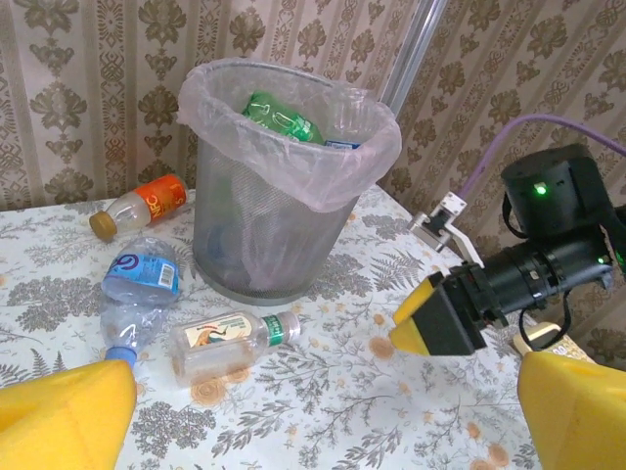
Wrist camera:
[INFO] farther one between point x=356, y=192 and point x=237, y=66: Point x=237, y=66.
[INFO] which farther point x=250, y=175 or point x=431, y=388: Point x=431, y=388.
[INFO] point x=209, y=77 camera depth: 480 mm.
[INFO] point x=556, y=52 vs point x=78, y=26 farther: Point x=556, y=52.
